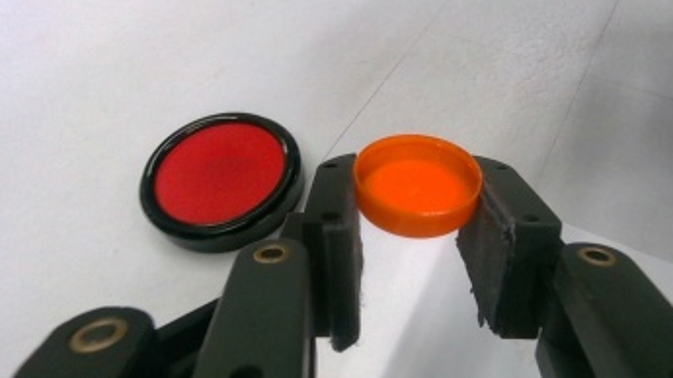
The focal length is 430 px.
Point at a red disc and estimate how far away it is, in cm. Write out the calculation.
Location: (223, 168)
Edge pixels: (157, 194), (283, 152)
Apparent size = sqrt((283 - 157)**2 + (194 - 152)**2) = 133 px
Actual size ~ 5.5 cm
Depth = focal length * actual size / apparent size = 430 * 5.5 / 133 = 17.8 cm
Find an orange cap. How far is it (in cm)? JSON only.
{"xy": [432, 207], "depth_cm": 7.8}
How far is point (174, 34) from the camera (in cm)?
25.5
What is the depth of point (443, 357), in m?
0.15
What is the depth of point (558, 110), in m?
0.21
